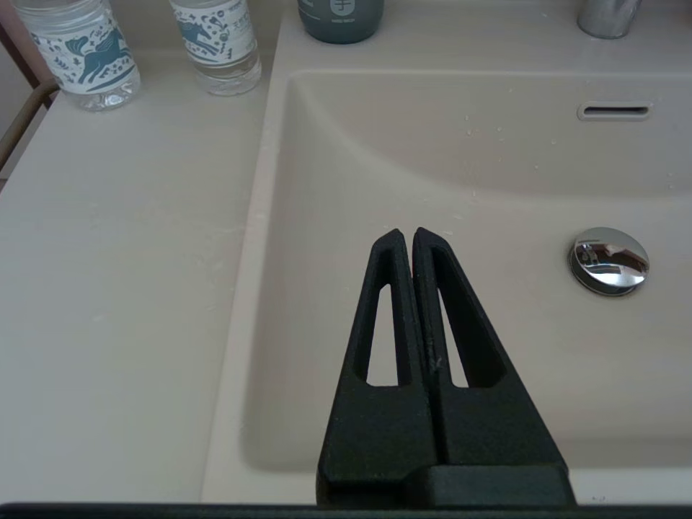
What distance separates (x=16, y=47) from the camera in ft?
1.766

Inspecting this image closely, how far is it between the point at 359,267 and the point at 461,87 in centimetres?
18.1

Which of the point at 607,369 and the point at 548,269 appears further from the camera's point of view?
the point at 548,269

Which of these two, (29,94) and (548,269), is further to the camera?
(29,94)

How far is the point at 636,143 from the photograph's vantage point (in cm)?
42.3

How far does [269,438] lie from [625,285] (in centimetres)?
32.8

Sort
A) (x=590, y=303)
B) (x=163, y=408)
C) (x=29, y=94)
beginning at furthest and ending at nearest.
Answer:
(x=29, y=94) > (x=590, y=303) > (x=163, y=408)

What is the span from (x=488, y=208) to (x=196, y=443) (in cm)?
33.2

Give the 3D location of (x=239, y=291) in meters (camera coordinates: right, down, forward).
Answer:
(-0.057, 0.017, 0.254)

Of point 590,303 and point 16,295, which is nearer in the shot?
point 16,295

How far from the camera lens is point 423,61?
1.330ft

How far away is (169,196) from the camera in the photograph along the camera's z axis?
39.9 centimetres

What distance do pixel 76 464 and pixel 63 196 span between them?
0.748 feet

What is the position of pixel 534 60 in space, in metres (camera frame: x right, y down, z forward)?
(0.166, -0.174, 0.402)

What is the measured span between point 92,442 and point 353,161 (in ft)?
0.987

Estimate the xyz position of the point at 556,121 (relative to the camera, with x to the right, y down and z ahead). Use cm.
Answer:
(19.3, -12.6, 41.7)

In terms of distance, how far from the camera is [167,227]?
1.246 ft

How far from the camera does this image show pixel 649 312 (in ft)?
1.277

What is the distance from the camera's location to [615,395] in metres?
0.352

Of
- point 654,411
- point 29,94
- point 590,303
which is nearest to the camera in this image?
point 654,411

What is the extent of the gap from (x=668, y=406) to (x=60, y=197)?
52.1 centimetres

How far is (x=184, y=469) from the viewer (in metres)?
0.274

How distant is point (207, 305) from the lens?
337 mm
